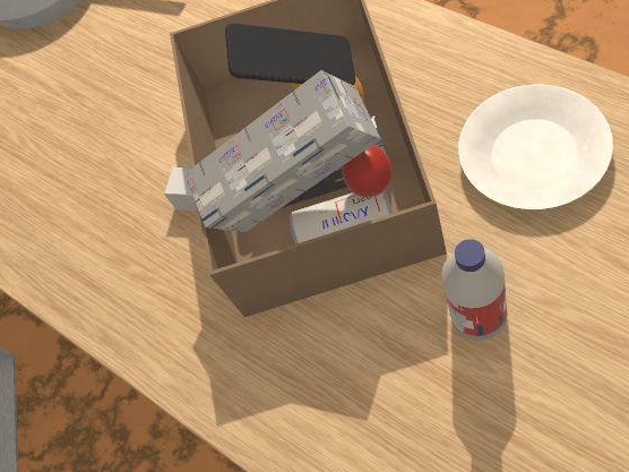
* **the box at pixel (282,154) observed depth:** 835 millimetres.
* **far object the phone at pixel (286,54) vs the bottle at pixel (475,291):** The phone.
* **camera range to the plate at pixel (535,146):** 975 millimetres.
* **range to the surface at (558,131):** 978 millimetres.
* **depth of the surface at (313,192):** 1008 millimetres.
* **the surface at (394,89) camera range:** 926 millimetres.
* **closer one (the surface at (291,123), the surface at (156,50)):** The surface at (291,123).
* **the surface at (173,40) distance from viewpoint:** 1055 millimetres.
